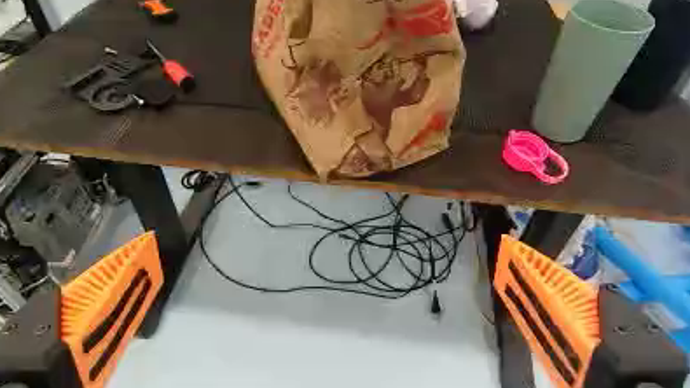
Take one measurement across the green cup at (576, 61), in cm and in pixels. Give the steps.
Real size ≈ 8.3 cm
Edges: (554, 47), (614, 86)
Size in the image = √((614 - 554)² + (86 - 47)²) = 72 px
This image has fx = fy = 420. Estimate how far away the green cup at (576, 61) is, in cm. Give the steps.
Depth = focal length · real size / size in the image = 420 · 8.3 / 72 = 48.4 cm
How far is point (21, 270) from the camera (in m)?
0.872
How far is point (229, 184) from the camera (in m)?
1.389
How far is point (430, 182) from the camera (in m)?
0.515
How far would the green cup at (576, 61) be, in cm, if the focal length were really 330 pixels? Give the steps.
Depth = focal length · real size / size in the image = 330 · 8.3 / 72 = 38.0 cm
